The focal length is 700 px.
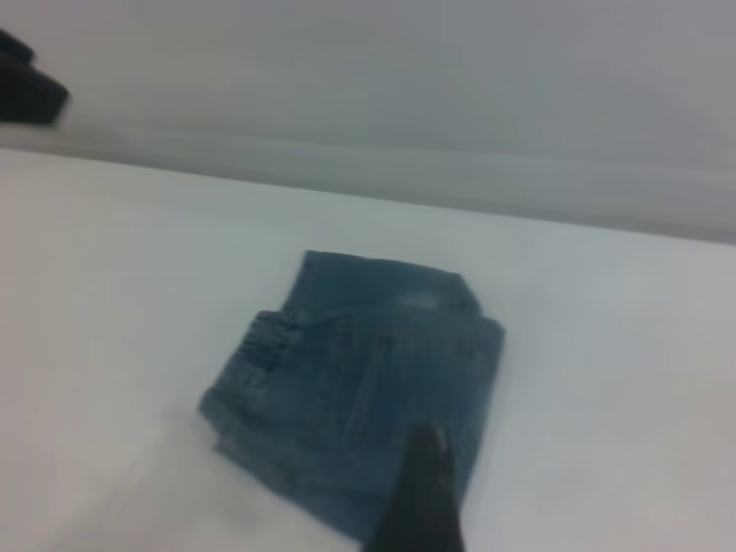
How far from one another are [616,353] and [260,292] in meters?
0.401

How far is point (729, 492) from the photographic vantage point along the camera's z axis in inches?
24.16

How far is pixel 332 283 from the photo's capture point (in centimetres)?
79.4

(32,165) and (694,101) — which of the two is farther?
(32,165)

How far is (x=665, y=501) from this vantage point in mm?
618

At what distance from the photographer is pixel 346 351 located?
2.399 feet

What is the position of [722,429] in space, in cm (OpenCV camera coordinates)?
(33.2, 13.5, 64.9)

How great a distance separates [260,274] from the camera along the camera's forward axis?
33.39 inches

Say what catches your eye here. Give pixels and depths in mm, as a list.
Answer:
- pants [357, 391]: 703 mm

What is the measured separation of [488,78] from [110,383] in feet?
1.746

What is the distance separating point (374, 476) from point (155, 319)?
0.341 meters

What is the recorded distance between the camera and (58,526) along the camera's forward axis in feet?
2.268

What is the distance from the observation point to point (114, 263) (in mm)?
898

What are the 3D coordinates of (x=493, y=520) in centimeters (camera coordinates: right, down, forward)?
(11.9, 21.3, 63.3)

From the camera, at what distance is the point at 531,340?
2.419 feet

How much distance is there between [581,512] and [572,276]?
10.38 inches

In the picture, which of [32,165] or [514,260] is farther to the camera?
[32,165]
